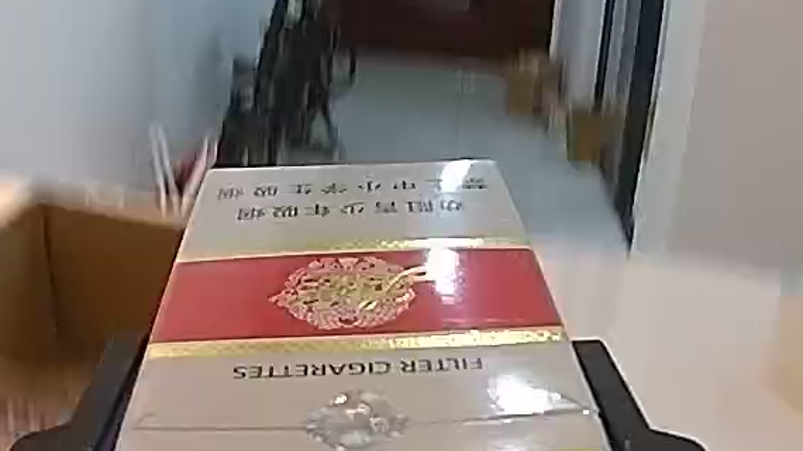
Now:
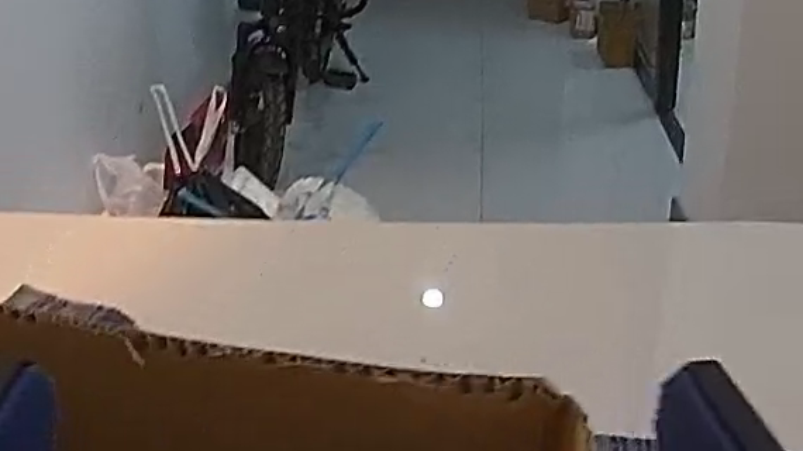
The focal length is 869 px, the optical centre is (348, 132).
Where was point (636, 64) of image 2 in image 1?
[601, 164]
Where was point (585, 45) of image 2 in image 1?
[555, 143]
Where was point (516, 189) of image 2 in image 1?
hidden
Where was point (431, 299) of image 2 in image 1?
hidden
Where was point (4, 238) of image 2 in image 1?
hidden
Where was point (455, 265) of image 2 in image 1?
hidden
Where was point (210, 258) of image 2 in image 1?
hidden
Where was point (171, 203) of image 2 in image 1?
hidden
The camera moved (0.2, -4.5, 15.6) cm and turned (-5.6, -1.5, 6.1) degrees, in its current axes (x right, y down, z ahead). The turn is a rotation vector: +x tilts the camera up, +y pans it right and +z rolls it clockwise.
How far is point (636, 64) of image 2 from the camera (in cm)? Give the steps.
Same point in image 1: (601, 164)
Lens distortion: too large to triangulate
Depth ~ 284.0 cm
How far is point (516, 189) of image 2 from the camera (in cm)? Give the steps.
Same point in image 1: hidden, so can't triangulate
Depth ~ 212.4 cm
